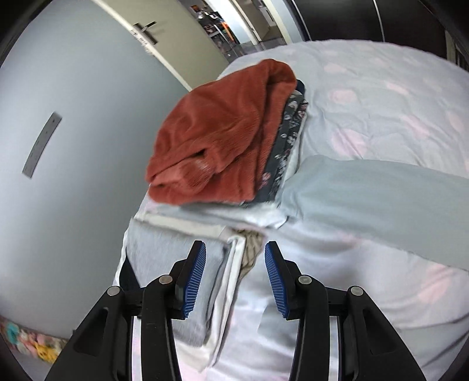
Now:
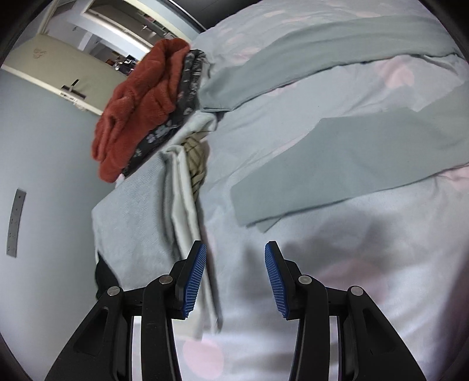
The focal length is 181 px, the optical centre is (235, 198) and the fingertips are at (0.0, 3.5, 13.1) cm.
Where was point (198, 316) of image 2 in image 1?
[206, 360]
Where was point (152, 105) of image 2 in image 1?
[233, 187]
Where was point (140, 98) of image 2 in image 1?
[222, 171]
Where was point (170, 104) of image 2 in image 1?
[251, 194]
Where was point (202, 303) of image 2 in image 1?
[212, 351]
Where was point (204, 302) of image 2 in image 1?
[213, 351]
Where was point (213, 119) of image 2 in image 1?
[283, 220]
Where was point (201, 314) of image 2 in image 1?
[209, 359]
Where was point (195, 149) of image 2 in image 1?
[254, 248]
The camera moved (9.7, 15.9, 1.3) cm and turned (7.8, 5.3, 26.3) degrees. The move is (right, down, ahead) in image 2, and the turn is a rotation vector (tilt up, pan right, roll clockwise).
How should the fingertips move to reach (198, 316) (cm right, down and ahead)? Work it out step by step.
Match in image 1: (206, 360)
Lens distortion: too large to triangulate
Depth by eye ≈ 14.6 cm
Right of the camera ≈ -3.6 cm
Down from the camera ≈ 11.4 cm
From the fingertips = (right, down, depth) − fingertips = (-3.6, 11.4, 14.6) − (0.0, 3.5, 13.1) = (-3.6, 7.9, 1.5) cm
Between the fingers? no
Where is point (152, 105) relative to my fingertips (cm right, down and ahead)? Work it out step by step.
Match in image 1: (233, 187)
Lens distortion: too large to triangulate
Depth by eye ≈ 21.9 cm
Right of the camera ≈ -12.1 cm
Down from the camera ≈ -13.6 cm
From the fingertips = (right, down, depth) − fingertips = (-12.1, -13.6, 21.9) − (0.0, 3.5, 13.1) = (-12.1, -17.1, 8.8) cm
Between the fingers? no
